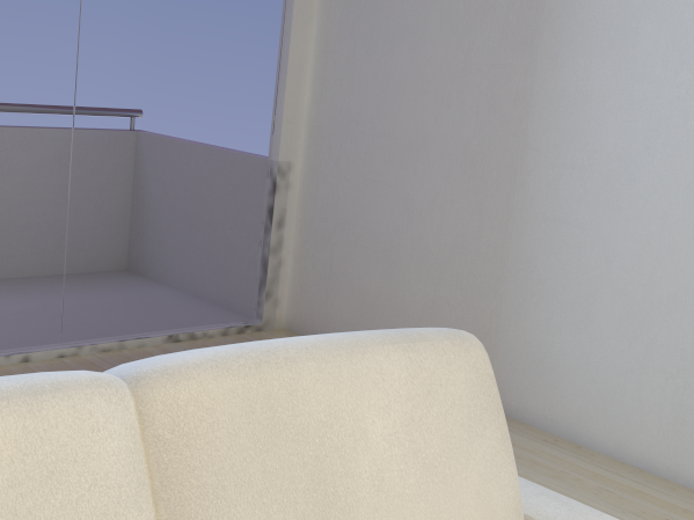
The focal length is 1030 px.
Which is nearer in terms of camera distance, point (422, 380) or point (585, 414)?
point (422, 380)

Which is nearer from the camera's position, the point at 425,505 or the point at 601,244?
the point at 425,505

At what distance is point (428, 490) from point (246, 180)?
3.12 m

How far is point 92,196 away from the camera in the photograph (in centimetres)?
390

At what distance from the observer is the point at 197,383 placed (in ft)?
3.99

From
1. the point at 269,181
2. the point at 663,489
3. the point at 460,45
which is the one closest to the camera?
the point at 663,489

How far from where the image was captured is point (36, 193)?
3.73m

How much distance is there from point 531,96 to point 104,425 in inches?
113

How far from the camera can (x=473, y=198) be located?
12.9 ft

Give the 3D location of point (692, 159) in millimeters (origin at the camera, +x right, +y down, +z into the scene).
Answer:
(1077, -316, 3317)

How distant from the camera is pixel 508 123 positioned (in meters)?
3.79

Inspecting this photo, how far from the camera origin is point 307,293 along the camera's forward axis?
460 cm

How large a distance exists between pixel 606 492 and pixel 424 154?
4.86 ft

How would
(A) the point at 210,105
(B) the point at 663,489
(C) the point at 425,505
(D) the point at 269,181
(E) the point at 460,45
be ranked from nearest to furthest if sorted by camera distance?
1. (C) the point at 425,505
2. (B) the point at 663,489
3. (E) the point at 460,45
4. (A) the point at 210,105
5. (D) the point at 269,181

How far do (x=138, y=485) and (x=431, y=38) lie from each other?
314 centimetres

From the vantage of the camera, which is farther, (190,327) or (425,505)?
(190,327)

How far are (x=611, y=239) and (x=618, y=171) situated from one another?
0.23 meters

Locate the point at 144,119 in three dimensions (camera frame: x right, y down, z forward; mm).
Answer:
(-798, -553, 3993)

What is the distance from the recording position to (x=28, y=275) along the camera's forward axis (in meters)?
3.77

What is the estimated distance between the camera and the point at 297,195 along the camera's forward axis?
4.61 meters

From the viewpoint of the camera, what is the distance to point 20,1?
3524mm

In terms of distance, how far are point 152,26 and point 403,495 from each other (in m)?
2.94

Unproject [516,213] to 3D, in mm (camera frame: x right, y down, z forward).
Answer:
(611, -169, 3793)
